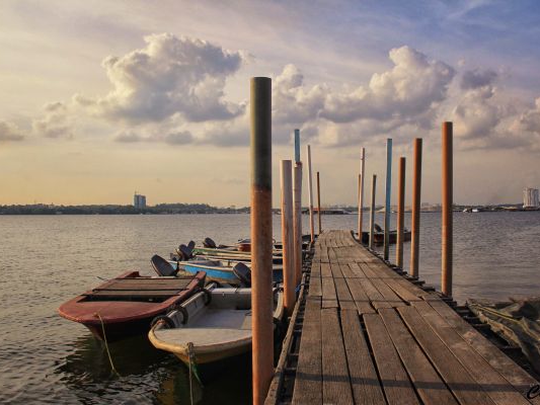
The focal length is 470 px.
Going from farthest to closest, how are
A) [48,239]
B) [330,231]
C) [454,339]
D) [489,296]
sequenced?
[48,239] → [330,231] → [489,296] → [454,339]

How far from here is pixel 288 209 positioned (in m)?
10.3

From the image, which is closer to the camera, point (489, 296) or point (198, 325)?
point (198, 325)

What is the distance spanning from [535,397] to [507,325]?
3.86 meters

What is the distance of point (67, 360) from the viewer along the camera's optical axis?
1294 cm

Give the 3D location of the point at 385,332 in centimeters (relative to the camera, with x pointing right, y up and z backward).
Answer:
(173, -195, -706)

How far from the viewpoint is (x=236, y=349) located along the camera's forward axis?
8.37 metres

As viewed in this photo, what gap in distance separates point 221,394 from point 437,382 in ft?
18.5

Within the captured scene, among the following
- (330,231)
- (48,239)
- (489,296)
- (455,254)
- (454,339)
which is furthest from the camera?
(48,239)

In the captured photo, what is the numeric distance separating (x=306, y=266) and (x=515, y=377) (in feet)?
34.3

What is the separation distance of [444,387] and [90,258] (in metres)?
38.6

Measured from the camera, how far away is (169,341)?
844 centimetres

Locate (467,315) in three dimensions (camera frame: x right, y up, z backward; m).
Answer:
(3.41, -1.95, -8.08)

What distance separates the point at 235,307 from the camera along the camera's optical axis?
13.3m

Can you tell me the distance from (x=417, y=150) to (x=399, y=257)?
221 inches

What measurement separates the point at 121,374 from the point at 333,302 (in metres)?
5.77

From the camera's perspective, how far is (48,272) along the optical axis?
30959 millimetres

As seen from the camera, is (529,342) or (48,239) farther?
(48,239)

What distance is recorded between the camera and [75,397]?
413 inches

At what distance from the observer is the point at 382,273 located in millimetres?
13084

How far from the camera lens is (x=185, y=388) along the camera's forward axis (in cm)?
1053

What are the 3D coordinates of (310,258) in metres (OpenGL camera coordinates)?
(1.51, -2.09, -17.61)

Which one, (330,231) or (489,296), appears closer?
(489,296)
